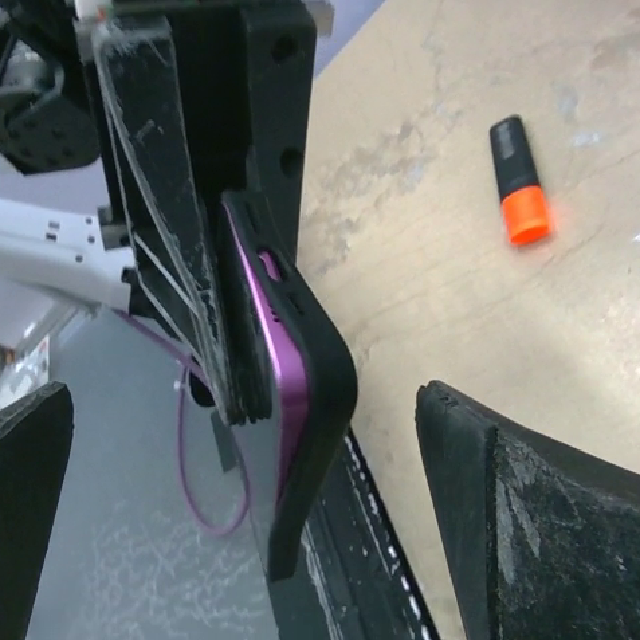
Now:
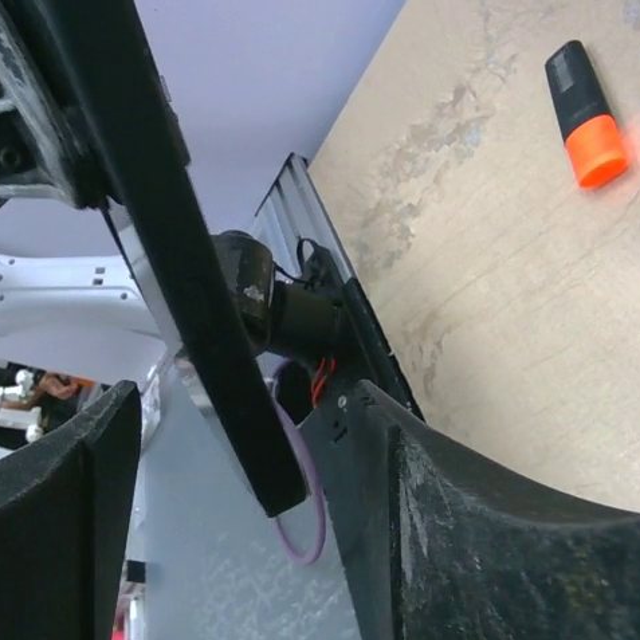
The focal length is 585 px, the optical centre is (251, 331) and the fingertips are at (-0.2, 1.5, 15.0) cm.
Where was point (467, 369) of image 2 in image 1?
[391, 377]
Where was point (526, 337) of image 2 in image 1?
[448, 358]
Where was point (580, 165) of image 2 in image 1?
[513, 224]
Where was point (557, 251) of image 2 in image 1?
[482, 290]
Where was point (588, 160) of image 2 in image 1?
[520, 222]
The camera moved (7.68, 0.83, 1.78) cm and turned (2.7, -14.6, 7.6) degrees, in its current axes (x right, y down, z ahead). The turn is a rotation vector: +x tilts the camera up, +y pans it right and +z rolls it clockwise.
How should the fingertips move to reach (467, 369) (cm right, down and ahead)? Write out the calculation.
In image 1: (391, 377)
Lens distortion: small
With the camera's turn undone = (391, 377) rotated by (-2.7, 14.6, -7.6) degrees = (571, 380)
Parallax in x = 571 - 467 = 104 px
Pixels from centre = 571 - 251 = 320 px
Depth = (focal length * move right - pixels from centre * move ahead) / parallax = (585 * 7.68 - 320 * 1.78) / 104 = (4492.8 - 569.6) / 104 = 3923.2 / 104 = 37.7 cm
Right of the camera = (x - centre x) * depth / focal length = (467 - 251) * 37.7 / 585 = 13.9 cm
Down from the camera = (y - centre y) * depth / focal length = (369 - 331) * 37.7 / 585 = 2.4 cm
From the fingertips = (right, down, depth) - fingertips = (13.9, 2.4, 37.7) - (-0.2, 1.5, 15.0) = (14.1, 0.9, 22.7) cm
Between the fingers? no
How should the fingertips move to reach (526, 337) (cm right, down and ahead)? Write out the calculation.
In image 1: (448, 358)
Lens distortion: small
With the camera's turn undone = (448, 358) rotated by (-2.7, 14.6, -7.6) degrees = (639, 350)
Parallax in x = 639 - 526 = 113 px
Pixels from centre = 639 - 251 = 388 px
Depth = (focal length * move right - pixels from centre * move ahead) / parallax = (585 * 7.68 - 388 * 1.78) / 113 = (4492.8 - 690.64) / 113 = 3802.16 / 113 = 33.6 cm
Right of the camera = (x - centre x) * depth / focal length = (526 - 251) * 33.6 / 585 = 15.8 cm
Down from the camera = (y - centre y) * depth / focal length = (337 - 331) * 33.6 / 585 = 0.3 cm
From the fingertips = (right, down, depth) - fingertips = (15.8, 0.3, 33.6) - (-0.2, 1.5, 15.0) = (16.0, -1.2, 18.6) cm
Between the fingers? no
